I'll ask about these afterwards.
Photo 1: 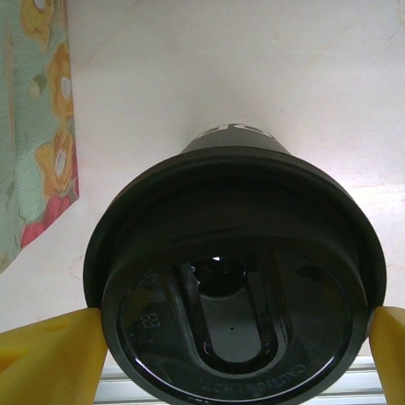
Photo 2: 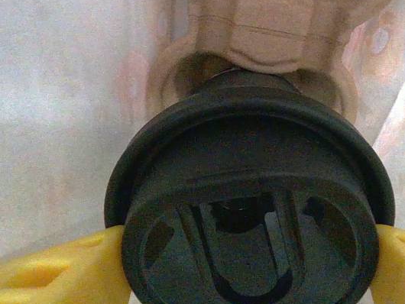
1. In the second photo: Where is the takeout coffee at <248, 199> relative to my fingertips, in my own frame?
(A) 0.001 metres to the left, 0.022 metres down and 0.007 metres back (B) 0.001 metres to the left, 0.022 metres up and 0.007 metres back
(B)
